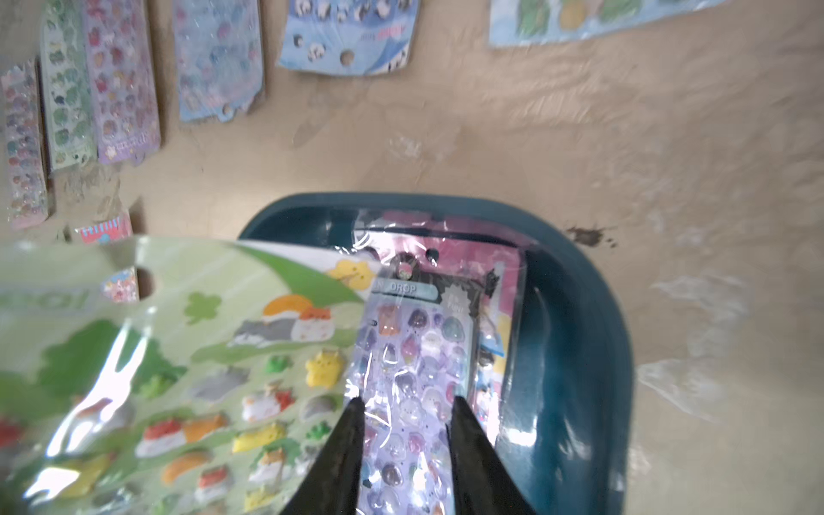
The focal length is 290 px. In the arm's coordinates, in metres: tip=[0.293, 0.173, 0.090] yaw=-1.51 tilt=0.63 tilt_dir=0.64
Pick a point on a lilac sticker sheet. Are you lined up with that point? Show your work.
Lilac sticker sheet: at (414, 356)
Going straight down, the gripper lands at: (455, 361)
Gap right in the image ≈ -0.024 m
Gap up in the image ≈ -0.001 m
Image right, in the arm's axes = (cos(yaw), sin(yaw)) = (cos(-1.51), sin(-1.51)) = (0.061, -0.998)
Image up, in the arm's axes = (-sin(yaw), cos(yaw)) = (0.998, 0.061)
Move = gap right · image right + gap up · image up = -0.024 · (0.061, -0.998) + (-0.001) · (0.998, 0.061) = (-0.002, 0.024) m
Goal = tip + move = (0.293, 0.173) + (-0.002, 0.024) = (0.291, 0.197) m
Distance to move = √((-0.002)² + 0.024²) = 0.024 m
Lined up (within 0.02 m)? 0.024 ≥ 0.02, so no
